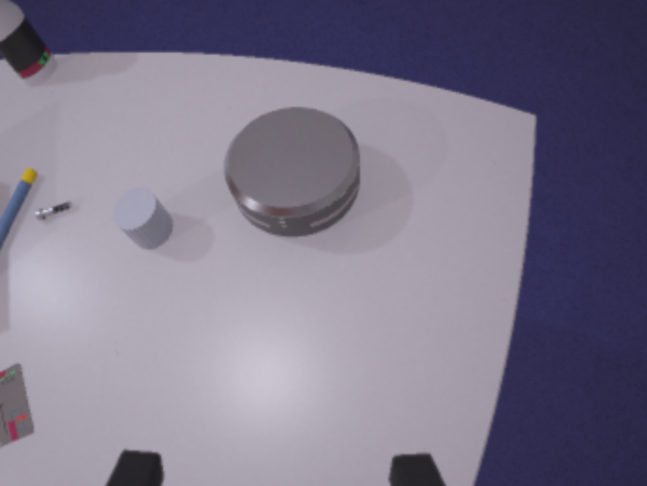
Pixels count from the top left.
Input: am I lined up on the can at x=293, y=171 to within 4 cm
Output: No
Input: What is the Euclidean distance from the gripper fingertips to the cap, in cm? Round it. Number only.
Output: 20
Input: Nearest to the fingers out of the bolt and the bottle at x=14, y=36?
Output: bolt
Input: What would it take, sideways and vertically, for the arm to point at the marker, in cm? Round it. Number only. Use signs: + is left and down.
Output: 23, -4
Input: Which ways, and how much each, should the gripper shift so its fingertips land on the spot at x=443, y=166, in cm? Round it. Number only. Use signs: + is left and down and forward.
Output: -11, -9, 19
